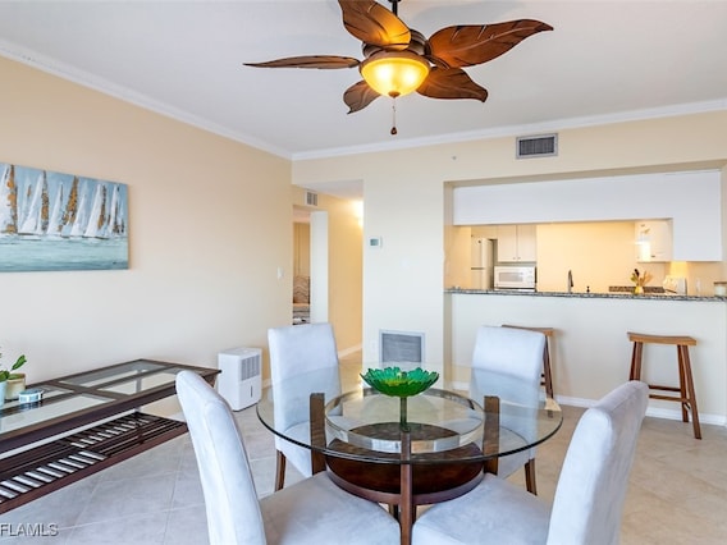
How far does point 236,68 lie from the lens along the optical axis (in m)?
2.76

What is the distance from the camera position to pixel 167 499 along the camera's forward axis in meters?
2.42

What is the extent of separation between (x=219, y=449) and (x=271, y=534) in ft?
1.30

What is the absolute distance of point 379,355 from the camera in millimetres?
4540

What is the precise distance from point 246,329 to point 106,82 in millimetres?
2365

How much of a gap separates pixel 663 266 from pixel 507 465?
4508mm

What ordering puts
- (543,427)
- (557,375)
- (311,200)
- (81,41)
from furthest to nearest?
(311,200) > (557,375) > (81,41) > (543,427)

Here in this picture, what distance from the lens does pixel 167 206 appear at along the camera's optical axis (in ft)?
11.6

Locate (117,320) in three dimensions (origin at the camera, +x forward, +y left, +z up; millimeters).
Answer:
(3148, 1738, -339)

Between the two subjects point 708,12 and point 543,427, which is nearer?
point 543,427

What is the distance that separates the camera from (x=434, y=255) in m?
4.28

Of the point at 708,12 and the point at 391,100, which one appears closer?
the point at 708,12

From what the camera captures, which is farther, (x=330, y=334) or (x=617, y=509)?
(x=330, y=334)

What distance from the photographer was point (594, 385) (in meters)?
3.85

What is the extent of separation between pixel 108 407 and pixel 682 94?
4.20 m

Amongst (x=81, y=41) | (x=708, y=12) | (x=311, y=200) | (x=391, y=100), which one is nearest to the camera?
(x=708, y=12)

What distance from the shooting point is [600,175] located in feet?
12.5

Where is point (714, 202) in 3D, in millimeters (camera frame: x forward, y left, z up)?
(3511, -2918, 579)

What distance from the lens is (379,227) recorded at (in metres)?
4.53

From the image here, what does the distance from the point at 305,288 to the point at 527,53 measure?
19.3 feet

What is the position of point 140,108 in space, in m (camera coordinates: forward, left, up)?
(3.29, 1.65, 1.22)

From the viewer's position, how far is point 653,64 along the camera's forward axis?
2605mm

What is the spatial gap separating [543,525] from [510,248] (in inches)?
209
